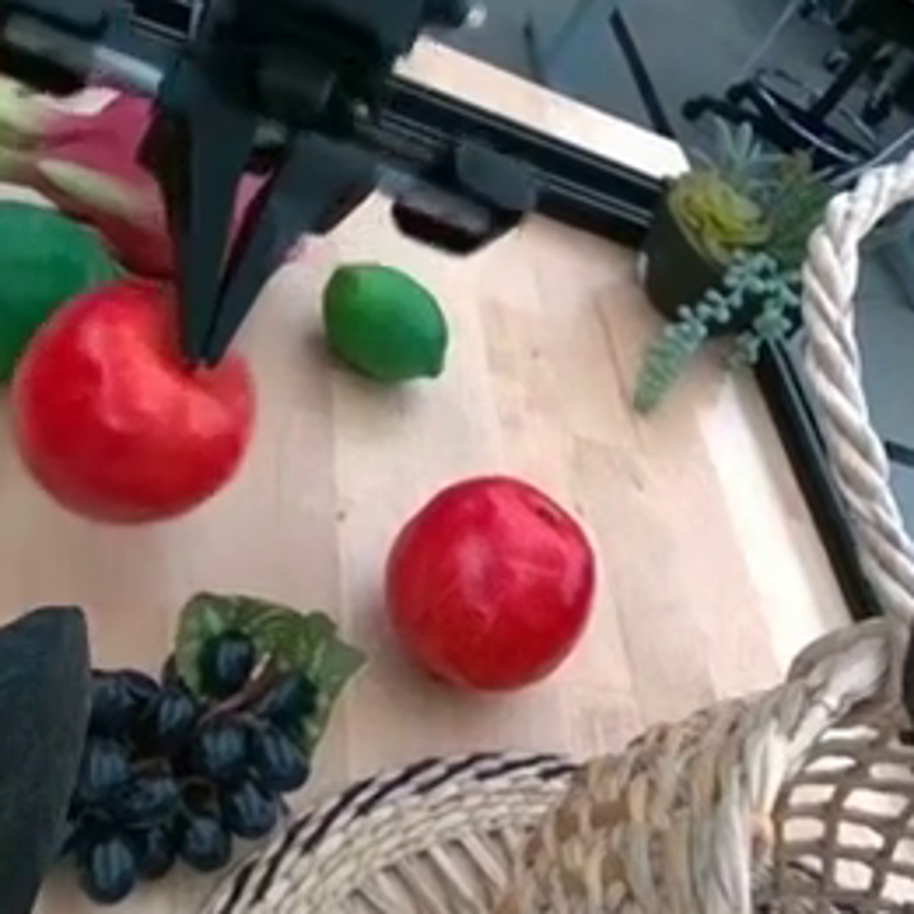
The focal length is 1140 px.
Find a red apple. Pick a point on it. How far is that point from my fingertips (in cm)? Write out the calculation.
Where the fingertips would meet: pixel (496, 648), depth ≈ 10.9 cm
Red apple: pixel (124, 404), depth ≈ 34.8 cm
Forward = object depth − fingertip depth = 34.8 − 10.9 = 23.9 cm
Right of the fingertips ≈ -9.1 cm
Down from the fingertips ≈ -3.4 cm
Distance = √(forward² + right² + down²) = √(23.9² + (-9.1)² + (-3.4)²) = 25.8 cm
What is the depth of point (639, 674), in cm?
50.5
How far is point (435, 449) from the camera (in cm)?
54.4
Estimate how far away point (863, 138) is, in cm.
328.3
